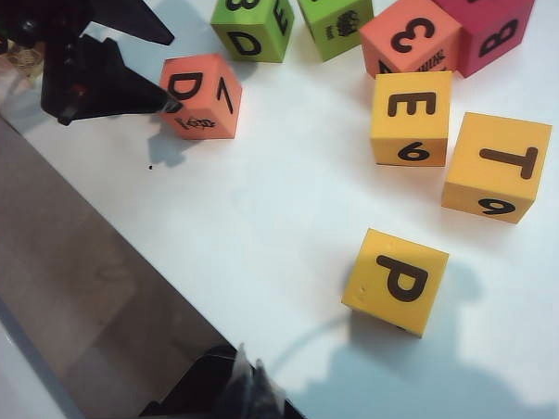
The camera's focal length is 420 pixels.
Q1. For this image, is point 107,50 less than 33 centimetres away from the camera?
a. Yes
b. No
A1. a

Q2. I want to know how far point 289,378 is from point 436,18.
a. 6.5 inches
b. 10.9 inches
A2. b

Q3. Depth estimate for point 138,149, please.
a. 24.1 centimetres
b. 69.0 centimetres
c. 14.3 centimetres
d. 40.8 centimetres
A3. d

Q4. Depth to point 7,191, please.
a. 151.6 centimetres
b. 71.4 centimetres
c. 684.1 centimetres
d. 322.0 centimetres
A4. a

